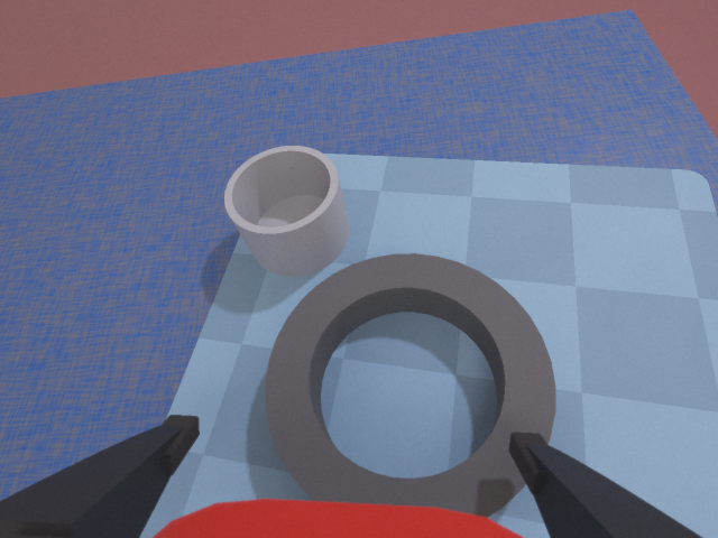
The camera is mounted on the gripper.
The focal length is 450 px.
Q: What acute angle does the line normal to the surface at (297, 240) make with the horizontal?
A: about 0°
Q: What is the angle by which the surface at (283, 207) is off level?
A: about 1°
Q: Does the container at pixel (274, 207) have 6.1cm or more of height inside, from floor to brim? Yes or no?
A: no
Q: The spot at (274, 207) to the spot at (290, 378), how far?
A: about 11.0cm
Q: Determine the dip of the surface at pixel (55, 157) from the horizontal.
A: about 0°
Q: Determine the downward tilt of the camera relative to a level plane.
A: about 57°
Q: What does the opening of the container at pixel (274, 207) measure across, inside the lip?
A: about 4.9cm
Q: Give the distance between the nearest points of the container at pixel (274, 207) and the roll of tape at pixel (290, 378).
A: about 2.1cm
